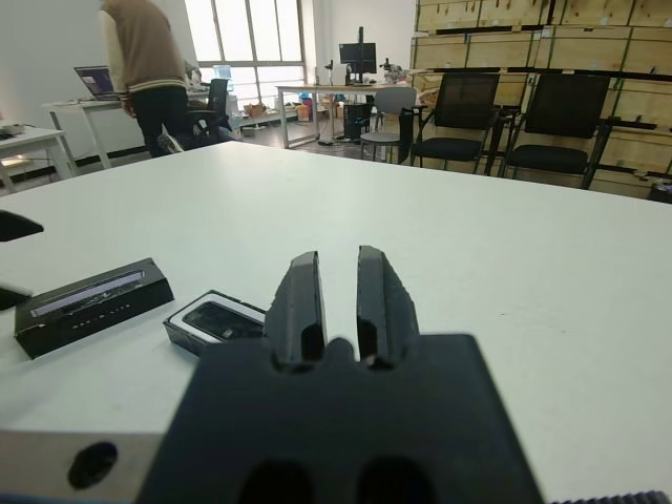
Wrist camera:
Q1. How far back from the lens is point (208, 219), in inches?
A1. ~18.0 in

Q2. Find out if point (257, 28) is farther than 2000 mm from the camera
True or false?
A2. true

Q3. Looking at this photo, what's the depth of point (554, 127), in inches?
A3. ~85.9 in

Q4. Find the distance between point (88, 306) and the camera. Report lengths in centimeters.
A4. ~25.9 cm

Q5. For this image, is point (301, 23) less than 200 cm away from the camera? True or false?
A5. false

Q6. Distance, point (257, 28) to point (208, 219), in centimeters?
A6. ~494.5 cm

